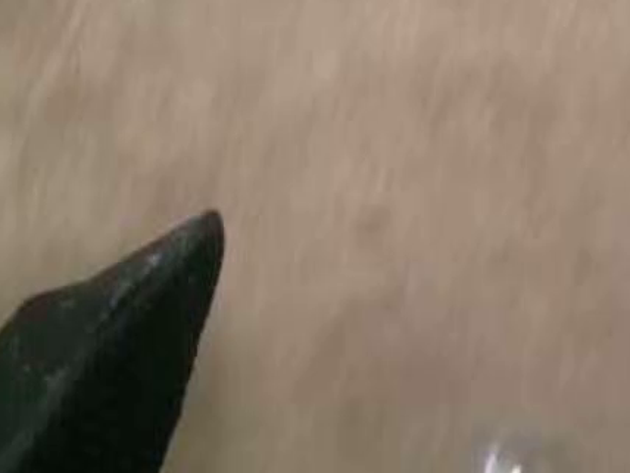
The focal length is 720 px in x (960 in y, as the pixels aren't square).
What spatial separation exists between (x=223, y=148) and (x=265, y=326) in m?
0.110

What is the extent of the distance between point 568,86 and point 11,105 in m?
0.410

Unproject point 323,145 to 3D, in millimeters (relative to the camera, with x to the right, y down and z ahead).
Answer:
(8, -47, 493)

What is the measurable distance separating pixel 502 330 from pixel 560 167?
92 millimetres

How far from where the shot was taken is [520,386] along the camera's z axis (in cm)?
39.4

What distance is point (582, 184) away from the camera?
42.8 cm

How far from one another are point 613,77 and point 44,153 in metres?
0.402

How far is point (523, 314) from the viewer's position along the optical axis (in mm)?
409

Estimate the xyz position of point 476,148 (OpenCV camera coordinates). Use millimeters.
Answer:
(106, -44, 459)

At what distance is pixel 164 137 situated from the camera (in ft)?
1.758

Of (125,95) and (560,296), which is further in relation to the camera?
(125,95)

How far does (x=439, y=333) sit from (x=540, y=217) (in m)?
0.084

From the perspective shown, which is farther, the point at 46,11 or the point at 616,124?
the point at 46,11

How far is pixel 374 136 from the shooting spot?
19.04 inches

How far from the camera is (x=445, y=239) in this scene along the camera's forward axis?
0.441 m

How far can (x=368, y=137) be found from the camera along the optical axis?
485 mm

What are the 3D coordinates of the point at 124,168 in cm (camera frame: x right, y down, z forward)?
(-12.7, -3.6, 53.6)

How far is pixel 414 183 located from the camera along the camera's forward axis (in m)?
0.462

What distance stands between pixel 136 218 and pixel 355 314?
167 millimetres

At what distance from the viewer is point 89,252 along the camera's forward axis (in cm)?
51.8

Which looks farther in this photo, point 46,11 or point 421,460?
point 46,11
